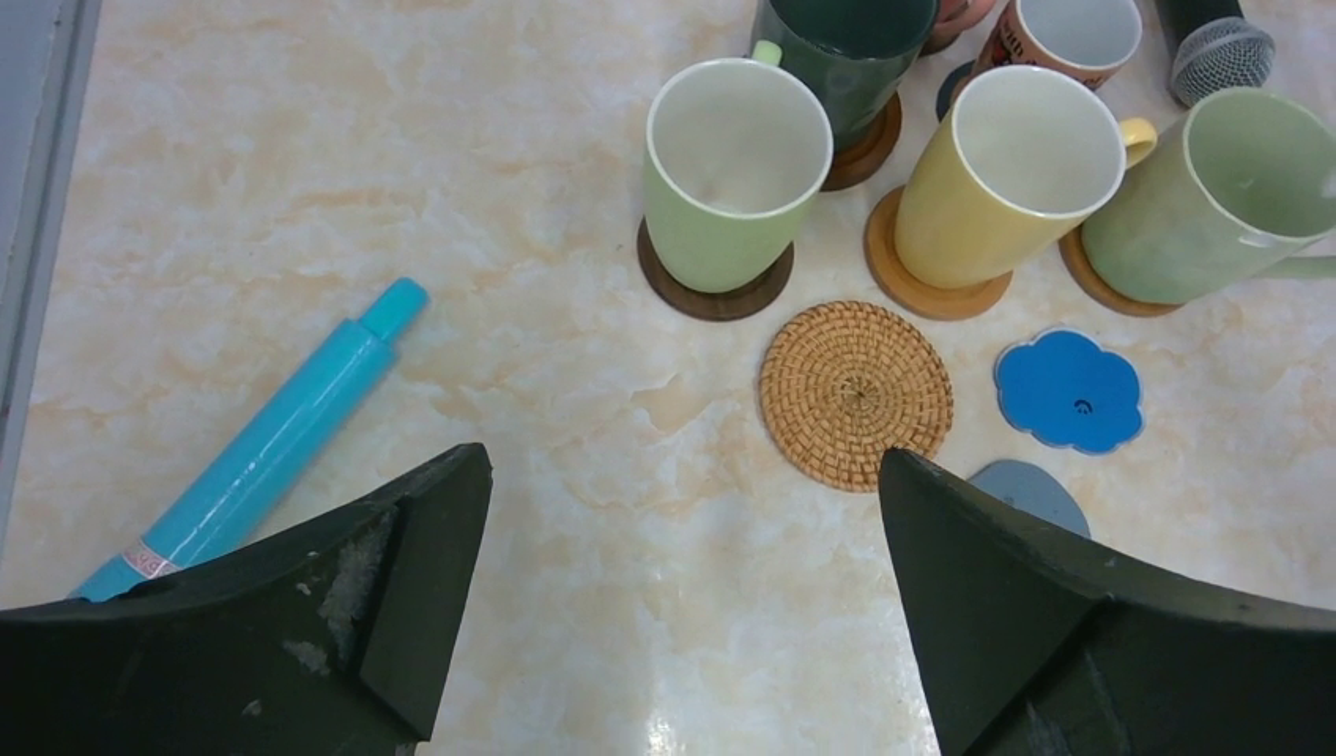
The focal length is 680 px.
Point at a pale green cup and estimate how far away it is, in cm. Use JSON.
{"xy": [1171, 224], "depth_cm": 34.1}
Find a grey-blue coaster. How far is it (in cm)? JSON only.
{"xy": [1013, 481], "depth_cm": 36.9}
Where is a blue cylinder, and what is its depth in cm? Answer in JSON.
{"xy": [207, 526], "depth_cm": 30.0}
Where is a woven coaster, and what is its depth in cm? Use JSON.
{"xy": [856, 381], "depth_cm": 37.4}
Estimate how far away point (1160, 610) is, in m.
0.064
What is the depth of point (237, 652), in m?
0.067
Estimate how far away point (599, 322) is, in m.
0.377
